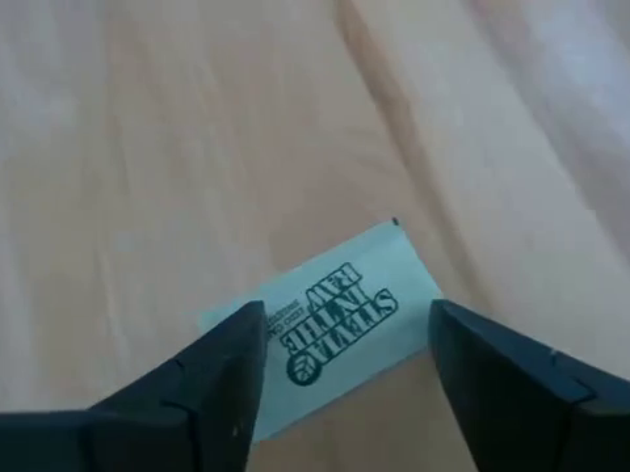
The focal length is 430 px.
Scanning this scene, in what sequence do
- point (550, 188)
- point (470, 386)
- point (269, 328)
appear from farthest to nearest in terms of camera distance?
point (550, 188) → point (269, 328) → point (470, 386)

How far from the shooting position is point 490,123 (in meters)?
0.147

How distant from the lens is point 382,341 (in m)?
0.114

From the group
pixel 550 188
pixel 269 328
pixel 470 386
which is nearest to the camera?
pixel 470 386

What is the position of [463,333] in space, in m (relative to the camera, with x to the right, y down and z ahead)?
(0.030, 0.020, 0.087)

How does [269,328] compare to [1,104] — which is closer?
[269,328]

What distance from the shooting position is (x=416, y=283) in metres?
0.122

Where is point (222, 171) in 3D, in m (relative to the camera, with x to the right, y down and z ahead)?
(-0.030, -0.021, 0.136)

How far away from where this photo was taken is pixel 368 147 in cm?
14.1

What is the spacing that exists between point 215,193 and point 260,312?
1.92 inches

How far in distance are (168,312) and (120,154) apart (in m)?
0.057

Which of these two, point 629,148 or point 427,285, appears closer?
point 427,285

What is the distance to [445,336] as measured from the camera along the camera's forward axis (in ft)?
0.314

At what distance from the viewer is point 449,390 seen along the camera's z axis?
0.096 metres

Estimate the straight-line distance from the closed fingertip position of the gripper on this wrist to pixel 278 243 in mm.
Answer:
31

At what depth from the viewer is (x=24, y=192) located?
130 mm

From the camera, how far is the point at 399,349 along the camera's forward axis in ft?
0.373

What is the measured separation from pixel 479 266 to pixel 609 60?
0.341ft

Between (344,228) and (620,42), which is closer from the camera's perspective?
(344,228)

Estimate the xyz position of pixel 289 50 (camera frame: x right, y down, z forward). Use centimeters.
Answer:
(-1.0, -6.9, 15.8)

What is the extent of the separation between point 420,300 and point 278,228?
4.6 cm

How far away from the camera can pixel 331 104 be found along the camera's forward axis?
0.486 feet

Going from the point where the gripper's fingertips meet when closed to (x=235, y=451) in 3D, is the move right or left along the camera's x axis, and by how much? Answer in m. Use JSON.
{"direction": "left", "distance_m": 0.022}

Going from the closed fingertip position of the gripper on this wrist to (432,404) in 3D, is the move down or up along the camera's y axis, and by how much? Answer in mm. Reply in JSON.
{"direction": "down", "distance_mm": 23}

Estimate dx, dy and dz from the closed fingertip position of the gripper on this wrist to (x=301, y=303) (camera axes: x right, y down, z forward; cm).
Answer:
(-1.2, -0.1, 0.8)

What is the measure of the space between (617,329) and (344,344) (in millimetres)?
77

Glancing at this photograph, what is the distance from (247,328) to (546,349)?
0.057 meters
